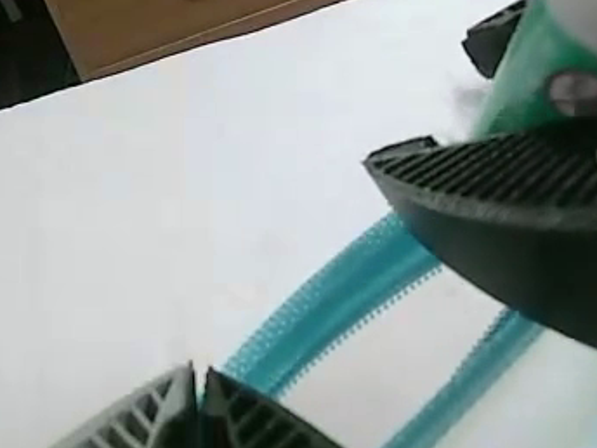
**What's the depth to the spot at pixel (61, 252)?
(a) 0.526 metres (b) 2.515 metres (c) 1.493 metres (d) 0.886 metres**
(a) 0.526 metres

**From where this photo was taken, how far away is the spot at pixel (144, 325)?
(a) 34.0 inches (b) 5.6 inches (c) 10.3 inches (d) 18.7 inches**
(d) 18.7 inches

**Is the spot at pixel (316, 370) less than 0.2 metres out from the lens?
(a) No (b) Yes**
(a) No

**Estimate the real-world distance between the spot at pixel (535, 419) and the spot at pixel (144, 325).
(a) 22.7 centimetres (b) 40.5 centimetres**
(a) 22.7 centimetres

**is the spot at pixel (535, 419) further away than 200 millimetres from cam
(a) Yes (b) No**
(a) Yes

